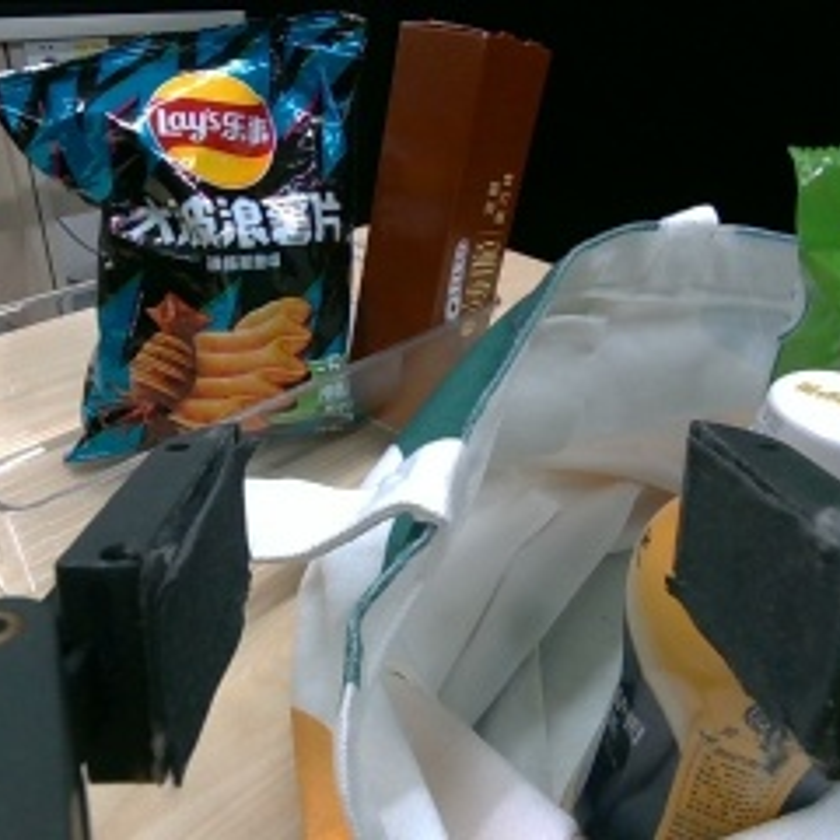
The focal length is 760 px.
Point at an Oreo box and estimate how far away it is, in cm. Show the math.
Location: (442, 187)
Edges: (374, 186), (513, 208)
Apparent size = √((513 − 374)² + (208 − 186)²) = 141 px
True size ≈ 6.7 cm
Distance from the camera = focal length × true size / apparent size = 760 × 6.7 / 141 = 36.1 cm
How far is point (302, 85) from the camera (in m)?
0.355
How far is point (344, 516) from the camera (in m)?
0.181
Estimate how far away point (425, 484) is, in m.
0.167
